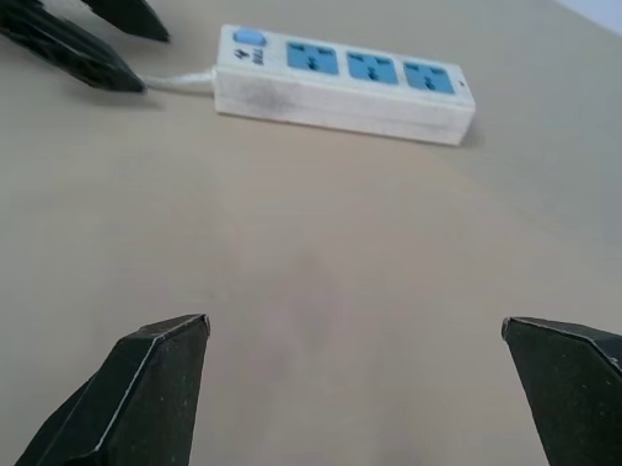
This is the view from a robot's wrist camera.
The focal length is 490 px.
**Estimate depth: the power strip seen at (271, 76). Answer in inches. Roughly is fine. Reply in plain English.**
The estimated depth of the power strip seen at (271, 76) from the camera is 12 in.

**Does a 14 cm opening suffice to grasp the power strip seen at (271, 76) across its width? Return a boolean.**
true

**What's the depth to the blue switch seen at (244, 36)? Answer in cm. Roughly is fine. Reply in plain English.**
From the lens, the blue switch seen at (244, 36) is about 31 cm away.

